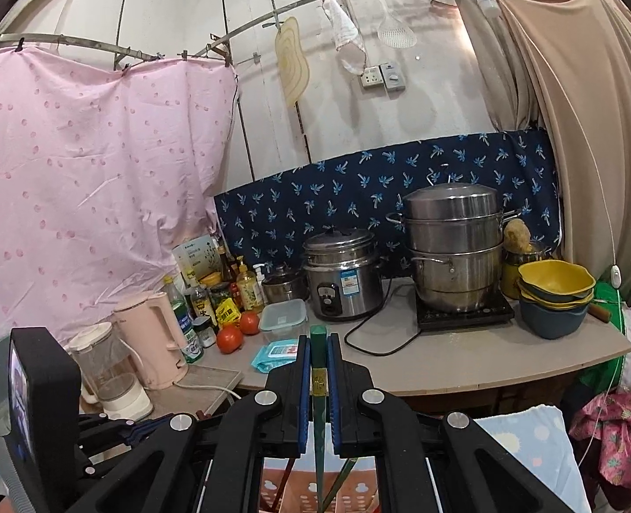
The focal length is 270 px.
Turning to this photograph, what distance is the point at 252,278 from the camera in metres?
1.044

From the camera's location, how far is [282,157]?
3.795ft

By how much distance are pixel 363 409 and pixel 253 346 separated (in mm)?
792

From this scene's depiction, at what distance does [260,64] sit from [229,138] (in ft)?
1.324

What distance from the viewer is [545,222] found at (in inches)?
27.37

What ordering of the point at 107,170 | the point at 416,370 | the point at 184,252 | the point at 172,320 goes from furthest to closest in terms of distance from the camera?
the point at 184,252
the point at 107,170
the point at 172,320
the point at 416,370

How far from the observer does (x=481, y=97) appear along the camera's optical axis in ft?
2.757

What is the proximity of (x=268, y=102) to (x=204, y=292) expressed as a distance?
2.855ft

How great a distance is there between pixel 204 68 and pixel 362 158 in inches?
32.14

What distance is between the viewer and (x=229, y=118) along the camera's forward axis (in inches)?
44.54

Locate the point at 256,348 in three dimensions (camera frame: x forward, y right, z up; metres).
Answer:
(0.783, -0.180, -0.277)

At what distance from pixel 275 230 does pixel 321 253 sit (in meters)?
0.410

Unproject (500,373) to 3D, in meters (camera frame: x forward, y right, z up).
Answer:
(0.444, 0.393, -0.239)

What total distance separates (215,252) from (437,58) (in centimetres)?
130.6

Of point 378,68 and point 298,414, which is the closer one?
point 298,414

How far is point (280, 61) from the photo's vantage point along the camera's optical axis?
0.860 metres

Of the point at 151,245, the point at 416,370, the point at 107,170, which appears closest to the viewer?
the point at 416,370

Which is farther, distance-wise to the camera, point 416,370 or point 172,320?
point 172,320

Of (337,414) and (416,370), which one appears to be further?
(416,370)

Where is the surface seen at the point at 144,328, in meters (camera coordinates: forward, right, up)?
(0.564, -0.424, -0.170)

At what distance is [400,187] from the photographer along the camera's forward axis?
94.2 cm

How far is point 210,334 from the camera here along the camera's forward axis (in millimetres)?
851

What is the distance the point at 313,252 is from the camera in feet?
2.737
